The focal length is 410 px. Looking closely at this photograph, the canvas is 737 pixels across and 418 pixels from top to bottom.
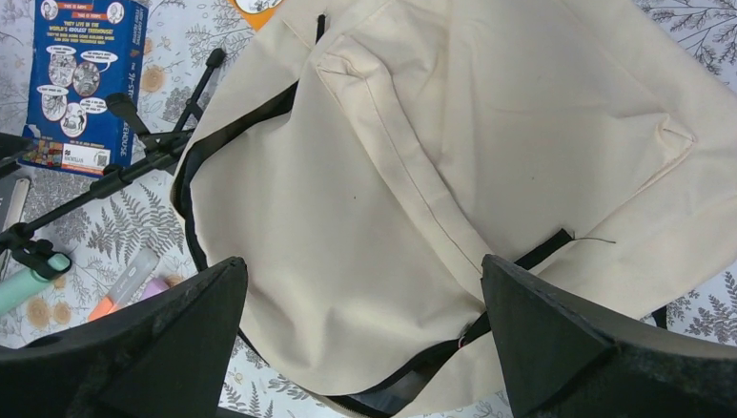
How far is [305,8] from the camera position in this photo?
0.35m

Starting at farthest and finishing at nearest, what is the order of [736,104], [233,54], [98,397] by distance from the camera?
1. [233,54]
2. [736,104]
3. [98,397]

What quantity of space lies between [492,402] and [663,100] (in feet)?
0.89

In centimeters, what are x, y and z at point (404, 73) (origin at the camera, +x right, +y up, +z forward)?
(2.9, 10.7, 32.7)

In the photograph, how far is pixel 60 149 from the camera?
46.3 centimetres

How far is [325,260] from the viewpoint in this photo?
0.950ft

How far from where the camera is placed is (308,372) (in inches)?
11.15

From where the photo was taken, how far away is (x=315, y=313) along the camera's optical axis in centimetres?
28.2

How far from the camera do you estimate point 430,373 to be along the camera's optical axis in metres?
0.33

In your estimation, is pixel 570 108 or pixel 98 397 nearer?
pixel 98 397

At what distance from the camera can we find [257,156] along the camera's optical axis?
12.89 inches

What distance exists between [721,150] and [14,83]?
0.74 metres

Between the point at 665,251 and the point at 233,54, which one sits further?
the point at 233,54

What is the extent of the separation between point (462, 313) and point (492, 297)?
199 millimetres

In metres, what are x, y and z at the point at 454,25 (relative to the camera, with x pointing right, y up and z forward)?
(0.065, 0.140, 0.314)

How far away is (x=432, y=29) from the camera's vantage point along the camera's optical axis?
327 mm

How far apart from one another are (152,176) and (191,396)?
0.42 meters

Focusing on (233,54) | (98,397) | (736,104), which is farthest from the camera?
(233,54)

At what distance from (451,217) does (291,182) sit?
0.12 metres

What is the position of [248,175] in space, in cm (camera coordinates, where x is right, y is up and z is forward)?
(-9.4, 2.6, 32.1)

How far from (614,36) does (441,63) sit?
12.1 cm

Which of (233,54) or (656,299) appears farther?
(233,54)

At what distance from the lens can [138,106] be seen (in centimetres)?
46.4
